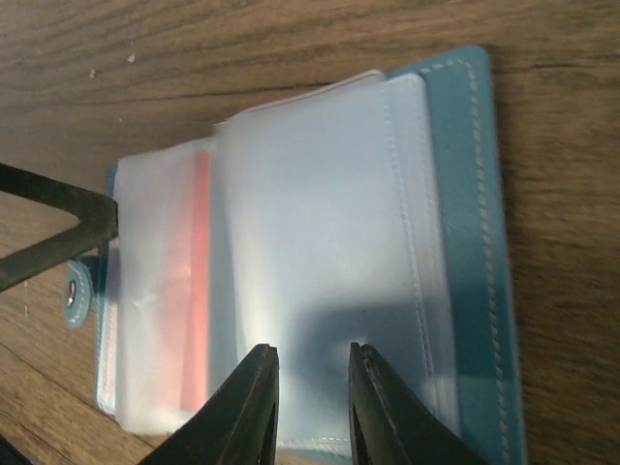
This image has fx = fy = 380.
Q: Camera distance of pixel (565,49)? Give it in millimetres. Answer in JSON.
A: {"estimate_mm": 88}
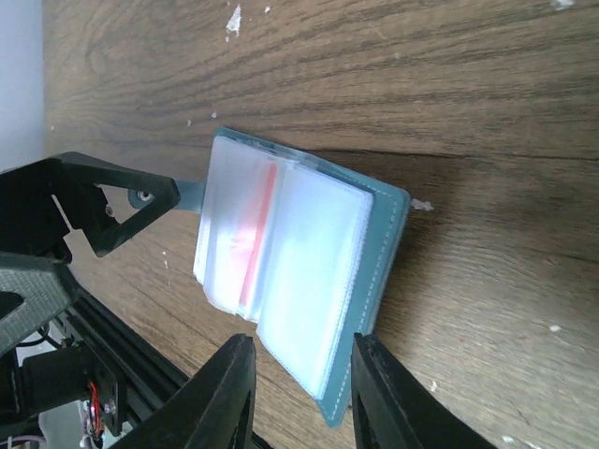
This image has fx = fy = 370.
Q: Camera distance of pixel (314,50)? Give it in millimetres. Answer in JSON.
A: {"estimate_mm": 183}
